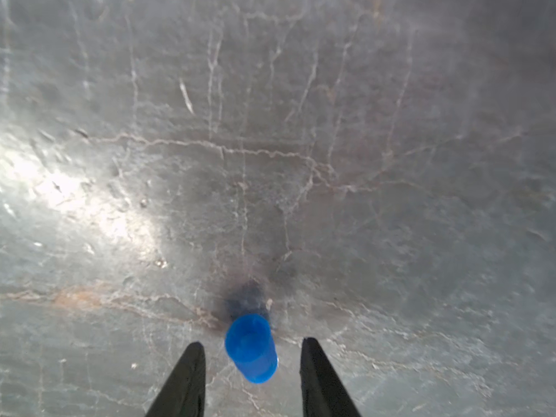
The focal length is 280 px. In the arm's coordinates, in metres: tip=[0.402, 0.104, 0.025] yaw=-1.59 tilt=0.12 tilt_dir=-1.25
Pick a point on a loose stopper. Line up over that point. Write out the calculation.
Loose stopper: pixel (251, 355)
Where the gripper would land: (250, 364)
Error right in the image ≈ 0.000 m
Error up in the image ≈ 0.004 m
Image right, in the arm's axes = (cos(yaw), sin(yaw)) = (cos(-1.59), sin(-1.59)) = (-0.019, -1.000)
Image up, in the arm's axes = (-sin(yaw), cos(yaw)) = (1.000, -0.019)
Move = error right · image right + error up · image up = 0.000 · (-0.019, -1.000) + 0.004 · (1.000, -0.019) = (0.004, 0.000) m
Target = tip + move = (0.402, 0.104) + (0.004, 0.000) = (0.406, 0.104) m
Distance to move = √(0.004² + 0.000²) = 0.004 m
Already lined up (within 0.02 m)? 0.004 < 0.02, so yes
